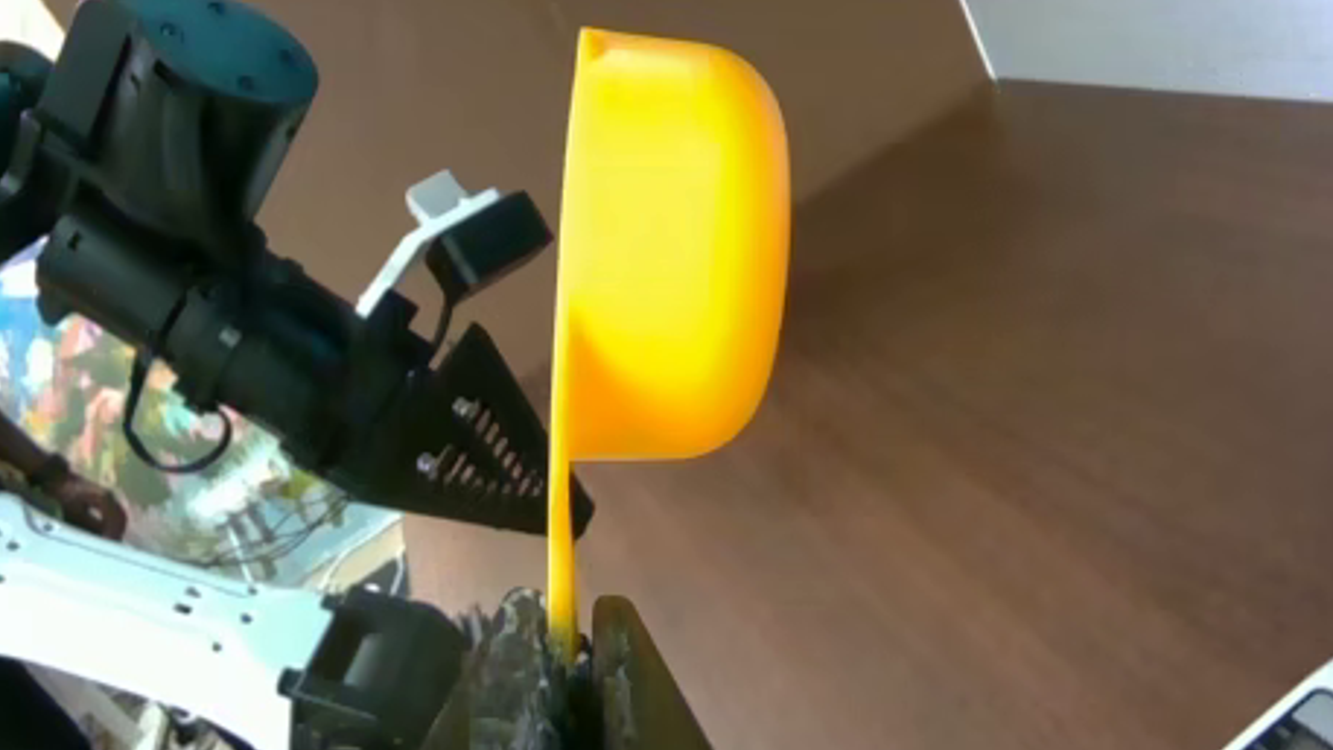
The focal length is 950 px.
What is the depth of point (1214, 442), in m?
0.504
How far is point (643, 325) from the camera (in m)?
0.110
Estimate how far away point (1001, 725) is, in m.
0.431
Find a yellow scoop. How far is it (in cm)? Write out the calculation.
Location: (681, 196)
Edge pixels: (554, 341), (773, 352)
Size in the image = √((773 - 554)² + (352 - 341)²) = 219 px
Physical size ≈ 2.7 cm
Depth = focal length × physical size / size in the image = 950 × 2.7 / 219 = 11.7 cm
